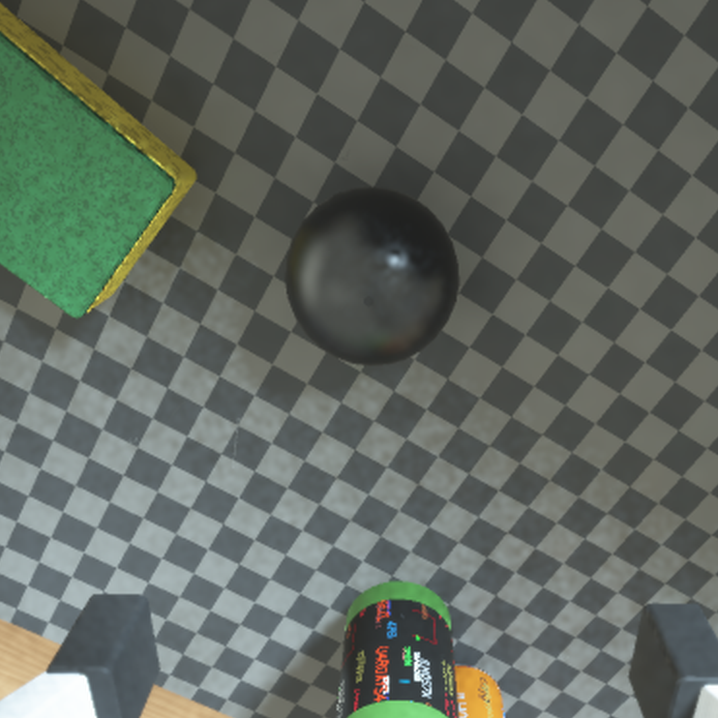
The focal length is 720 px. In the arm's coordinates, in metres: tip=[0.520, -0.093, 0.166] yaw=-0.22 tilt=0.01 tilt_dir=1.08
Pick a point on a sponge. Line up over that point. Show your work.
Sponge: at (8, 138)
Going straight down, the gripper lands at: (398, 360)
Gap right in the image: about -0.138 m
Gap up in the image: about 0.075 m
Image right, in the arm's axes = (cos(yaw), sin(yaw)) = (cos(-0.22), sin(-0.22)) = (0.976, -0.218)
Image up, in the arm's axes = (-sin(yaw), cos(yaw)) = (0.218, 0.976)
Move = gap right * image right + gap up * image up = -0.138 * (0.976, -0.218) + 0.075 * (0.218, 0.976) = (-0.118, 0.103) m
Goal = tip + move = (0.520, -0.093) + (-0.118, 0.103) = (0.402, 0.010) m
Distance to move = sqrt((-0.118)^2 + 0.103^2) = 0.157 m
Lined up before the move (within 0.02 m)? 0.157 >= 0.02, so no
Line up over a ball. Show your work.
Ball: at (372, 275)
Going straight down, the gripper lands at: (398, 360)
Gap right in the image: about -0.009 m
Gap up in the image: about 0.036 m
Image right, in the arm's axes = (cos(yaw), sin(yaw)) = (cos(-0.22), sin(-0.22)) = (0.976, -0.218)
Image up, in the arm's axes = (-sin(yaw), cos(yaw)) = (0.218, 0.976)
Move = gap right * image right + gap up * image up = -0.009 * (0.976, -0.218) + 0.036 * (0.218, 0.976) = (-0.001, 0.037) m
Goal = tip + move = (0.520, -0.093) + (-0.001, 0.037) = (0.519, -0.056) m
Distance to move = sqrt((-0.001)^2 + 0.037^2) = 0.037 m
Lined up before the move (within 0.02 m)? 0.037 >= 0.02, so no
